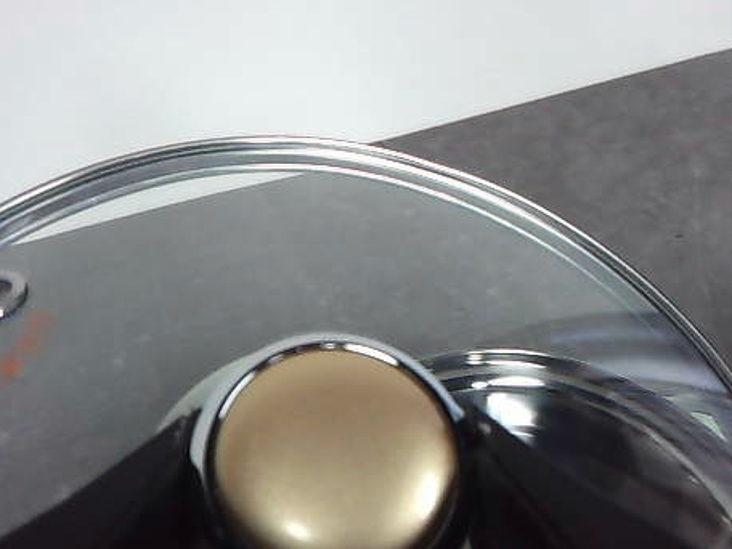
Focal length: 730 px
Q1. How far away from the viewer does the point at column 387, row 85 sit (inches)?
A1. 31.9 in

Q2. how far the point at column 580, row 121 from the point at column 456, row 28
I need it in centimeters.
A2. 19.7 cm

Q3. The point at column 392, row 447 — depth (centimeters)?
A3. 10.6 cm

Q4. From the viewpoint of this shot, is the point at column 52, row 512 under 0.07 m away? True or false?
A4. False

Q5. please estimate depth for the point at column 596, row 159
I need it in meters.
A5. 0.820 m

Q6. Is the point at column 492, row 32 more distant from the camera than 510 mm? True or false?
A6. True

